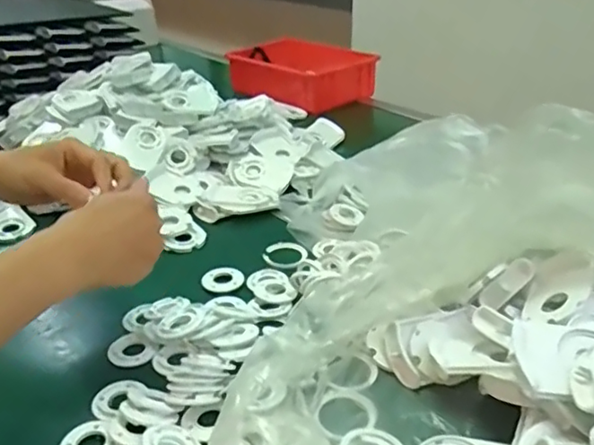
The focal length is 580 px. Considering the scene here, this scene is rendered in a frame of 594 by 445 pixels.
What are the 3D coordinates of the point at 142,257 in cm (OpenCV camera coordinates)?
(-12.8, 2.9, 47.6)

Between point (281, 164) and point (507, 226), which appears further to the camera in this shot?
point (281, 164)

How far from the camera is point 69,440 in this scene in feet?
1.422

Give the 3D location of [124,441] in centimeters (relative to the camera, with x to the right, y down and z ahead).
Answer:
(-12.7, 16.2, 42.5)

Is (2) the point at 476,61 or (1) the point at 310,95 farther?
(2) the point at 476,61

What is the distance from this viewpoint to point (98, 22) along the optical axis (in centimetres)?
113.4

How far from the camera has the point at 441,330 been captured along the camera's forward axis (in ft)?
1.664

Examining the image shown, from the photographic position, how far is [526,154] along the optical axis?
1.526 ft

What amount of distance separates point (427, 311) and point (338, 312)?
88 millimetres

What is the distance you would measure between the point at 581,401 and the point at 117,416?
13.12 inches

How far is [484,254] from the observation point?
19.80 inches

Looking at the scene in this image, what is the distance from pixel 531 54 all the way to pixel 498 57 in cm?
9.4

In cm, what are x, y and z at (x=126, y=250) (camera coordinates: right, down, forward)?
(-13.6, 2.3, 46.0)

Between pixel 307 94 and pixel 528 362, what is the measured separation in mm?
922

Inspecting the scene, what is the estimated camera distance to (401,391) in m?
0.483

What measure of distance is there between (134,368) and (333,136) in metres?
0.607

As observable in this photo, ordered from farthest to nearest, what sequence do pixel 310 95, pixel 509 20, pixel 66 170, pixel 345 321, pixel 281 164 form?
pixel 509 20 > pixel 310 95 > pixel 281 164 > pixel 66 170 > pixel 345 321

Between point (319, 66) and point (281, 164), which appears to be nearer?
point (281, 164)

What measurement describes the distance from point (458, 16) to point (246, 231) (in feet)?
4.196

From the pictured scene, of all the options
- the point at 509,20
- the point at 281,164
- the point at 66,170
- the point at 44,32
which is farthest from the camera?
the point at 509,20

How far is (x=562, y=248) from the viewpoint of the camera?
0.501 m

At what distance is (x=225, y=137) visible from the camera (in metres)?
0.897

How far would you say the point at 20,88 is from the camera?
1.097m
